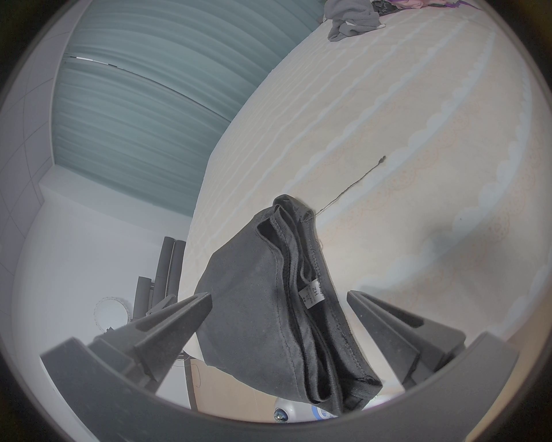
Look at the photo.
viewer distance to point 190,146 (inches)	55.5
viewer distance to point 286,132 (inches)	10.2
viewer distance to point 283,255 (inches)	5.6
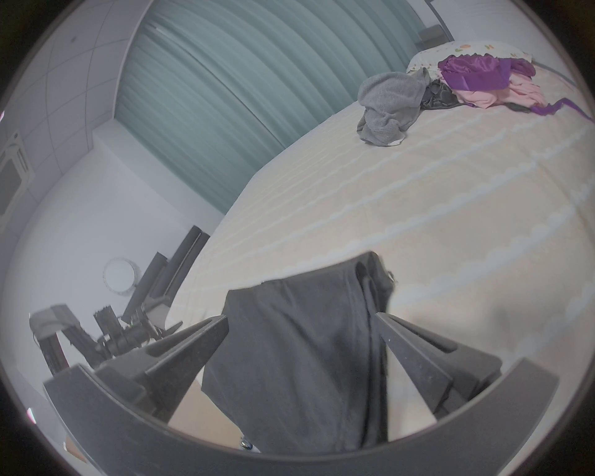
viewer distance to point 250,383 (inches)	5.8
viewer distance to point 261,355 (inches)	6.6
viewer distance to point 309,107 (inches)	45.7
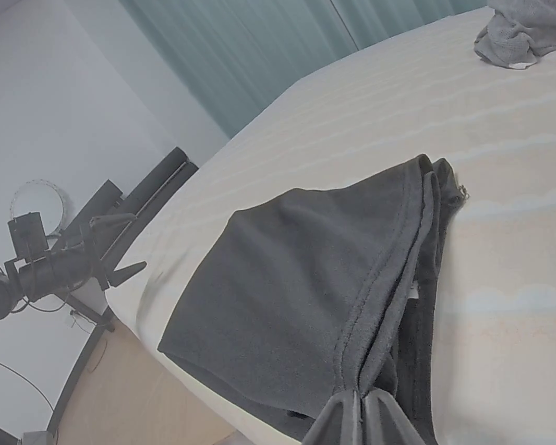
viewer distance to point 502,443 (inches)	2.5
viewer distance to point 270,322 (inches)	7.6
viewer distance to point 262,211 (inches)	12.9
